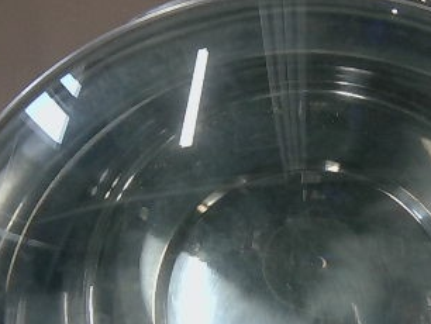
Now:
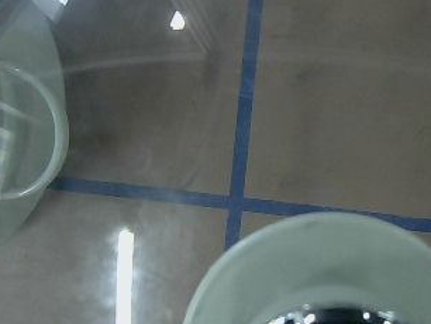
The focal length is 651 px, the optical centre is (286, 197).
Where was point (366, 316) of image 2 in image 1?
moved
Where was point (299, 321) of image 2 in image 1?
moved
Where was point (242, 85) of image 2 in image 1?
out of view
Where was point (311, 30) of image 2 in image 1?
out of view
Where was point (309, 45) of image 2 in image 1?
out of view
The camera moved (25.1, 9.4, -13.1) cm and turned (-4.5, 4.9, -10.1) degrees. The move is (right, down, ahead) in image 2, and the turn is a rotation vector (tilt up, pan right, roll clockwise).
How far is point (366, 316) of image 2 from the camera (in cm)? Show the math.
Match in image 1: it moved, so can't triangulate
Depth ≈ 12.7 cm
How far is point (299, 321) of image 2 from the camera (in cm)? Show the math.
Match in image 1: it moved, so can't triangulate
Depth ≈ 12.7 cm
